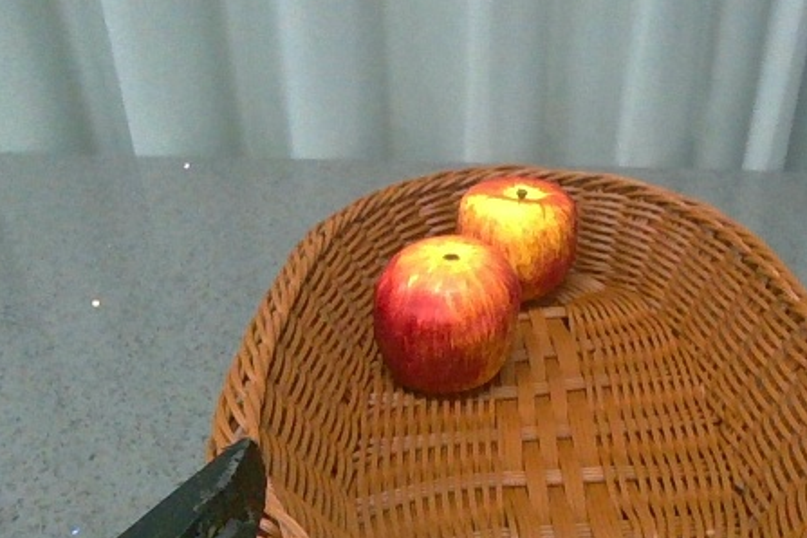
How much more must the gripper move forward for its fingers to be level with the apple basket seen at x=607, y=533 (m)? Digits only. 0.112
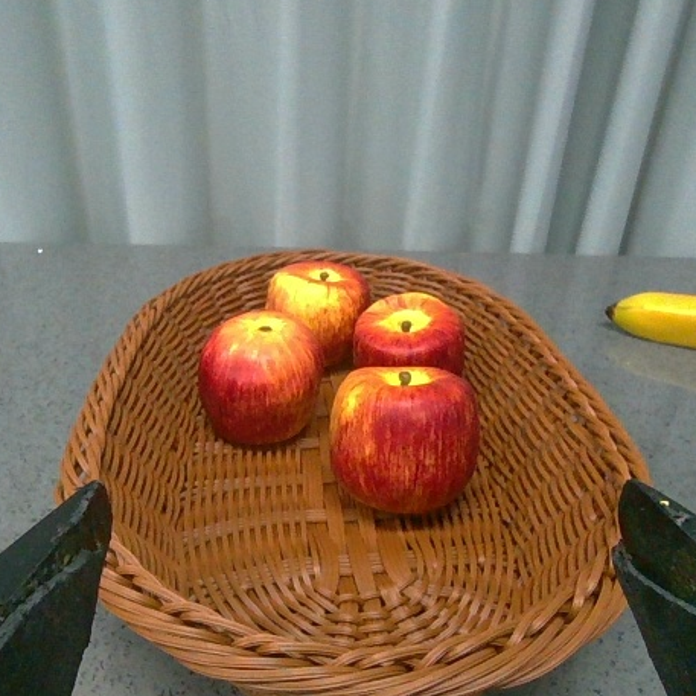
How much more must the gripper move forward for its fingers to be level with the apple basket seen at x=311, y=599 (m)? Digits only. 0.091
